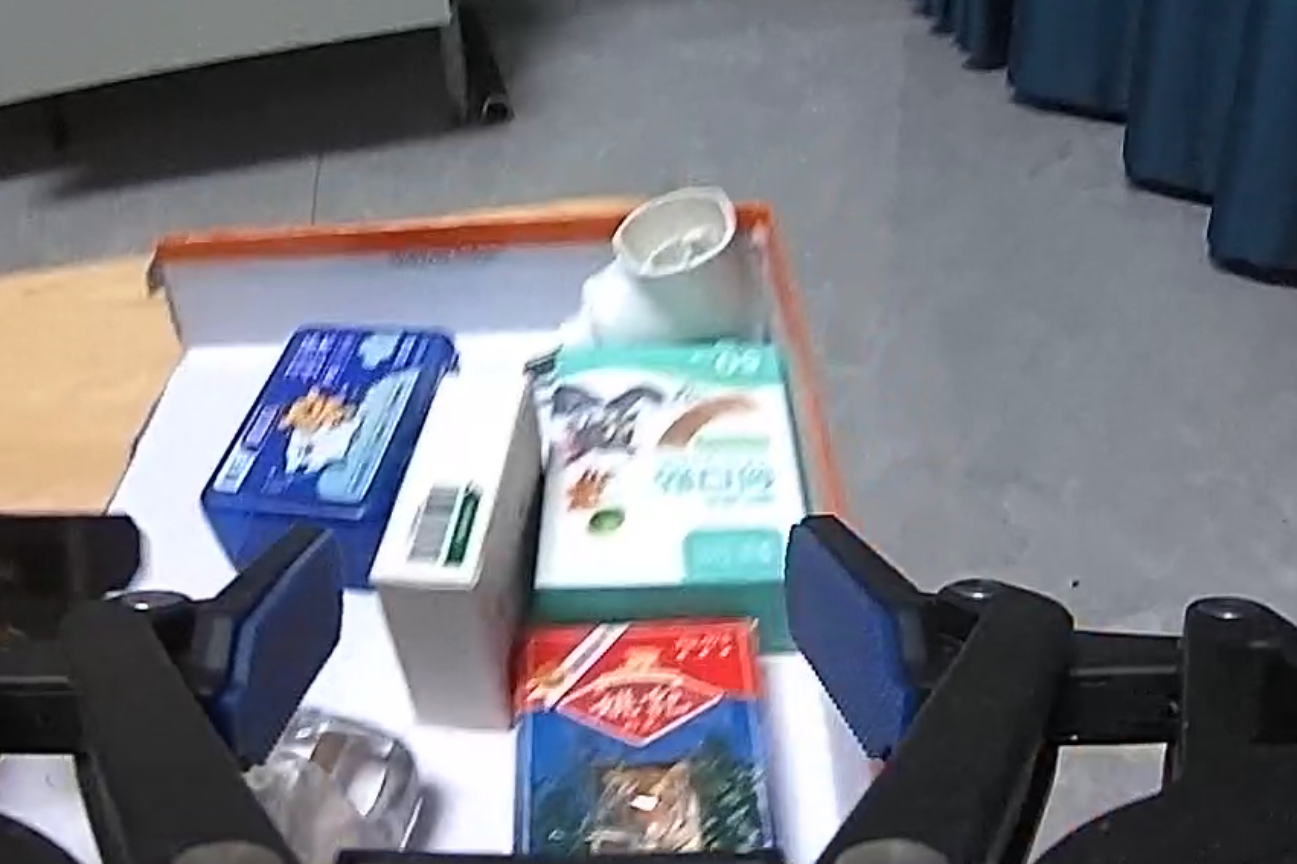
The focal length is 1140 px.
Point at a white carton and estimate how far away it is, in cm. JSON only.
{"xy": [454, 560], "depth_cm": 24.7}
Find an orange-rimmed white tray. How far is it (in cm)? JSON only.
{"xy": [496, 284], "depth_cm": 40.5}
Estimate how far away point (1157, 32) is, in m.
1.13
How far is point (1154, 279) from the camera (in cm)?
106.6
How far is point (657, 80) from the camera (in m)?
1.58
